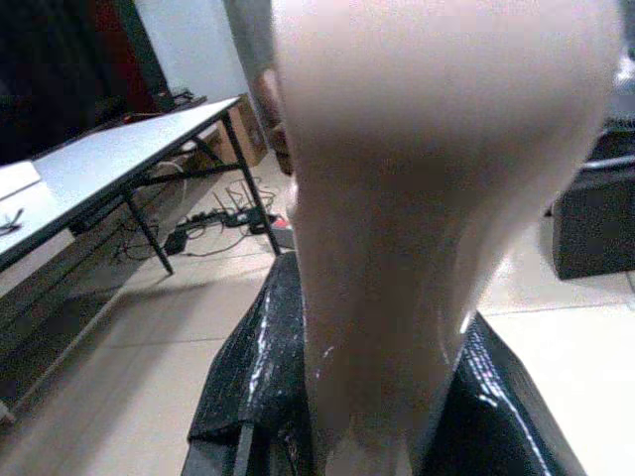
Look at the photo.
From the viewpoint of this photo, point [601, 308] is 1000 millimeters away.
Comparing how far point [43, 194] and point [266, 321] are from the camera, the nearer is point [266, 321].
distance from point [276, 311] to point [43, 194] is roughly 982 millimeters
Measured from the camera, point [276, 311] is 68 millimeters away.
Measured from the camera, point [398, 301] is 63 millimeters away.
